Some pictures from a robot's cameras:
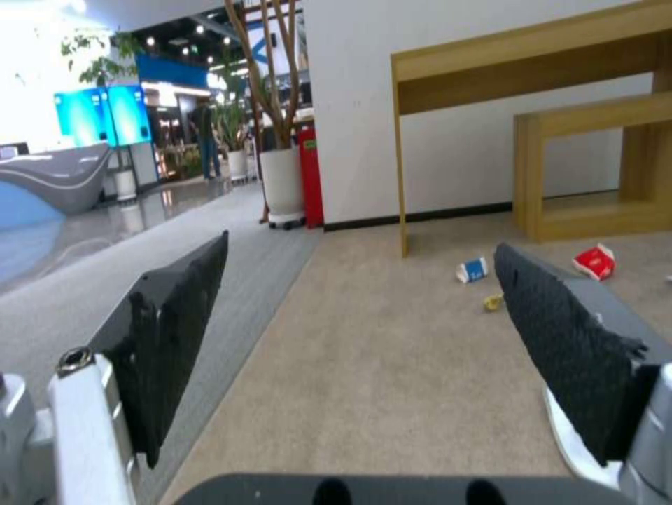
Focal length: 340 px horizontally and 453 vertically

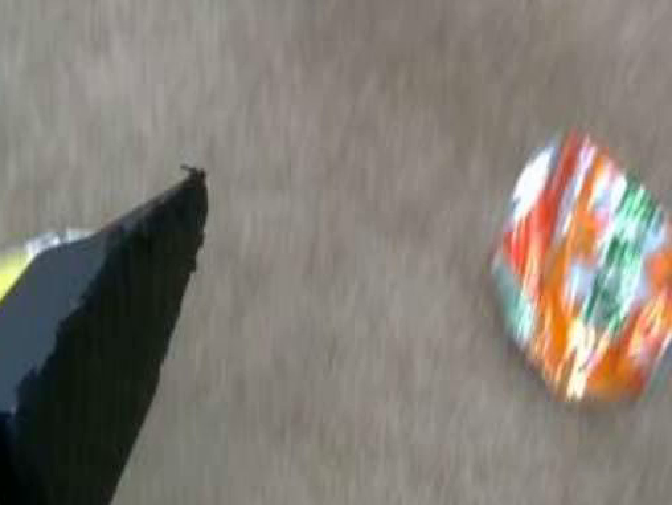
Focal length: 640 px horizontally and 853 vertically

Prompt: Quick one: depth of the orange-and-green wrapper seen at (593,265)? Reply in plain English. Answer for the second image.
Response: In camera coordinates, the orange-and-green wrapper seen at (593,265) has a depth of 0.9 feet.

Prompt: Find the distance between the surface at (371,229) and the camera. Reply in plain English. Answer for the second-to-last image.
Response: The camera sees the surface at (371,229) at a depth of 7.0 feet.

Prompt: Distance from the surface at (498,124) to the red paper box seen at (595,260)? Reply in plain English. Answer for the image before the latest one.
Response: The vector from the red paper box seen at (595,260) to the surface at (498,124) has a length of 3.3 feet.

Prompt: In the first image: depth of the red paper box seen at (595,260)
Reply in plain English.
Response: The estimated depth of the red paper box seen at (595,260) from the camera is 3.9 feet.

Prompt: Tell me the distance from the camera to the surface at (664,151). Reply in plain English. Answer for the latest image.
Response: The surface at (664,151) is at a depth of 1.1 feet.

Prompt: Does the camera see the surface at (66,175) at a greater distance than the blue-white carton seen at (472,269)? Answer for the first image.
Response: yes

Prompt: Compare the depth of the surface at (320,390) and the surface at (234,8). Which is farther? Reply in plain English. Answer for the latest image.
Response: Of the surface at (320,390) and the surface at (234,8), the one sitting further away is the surface at (234,8).

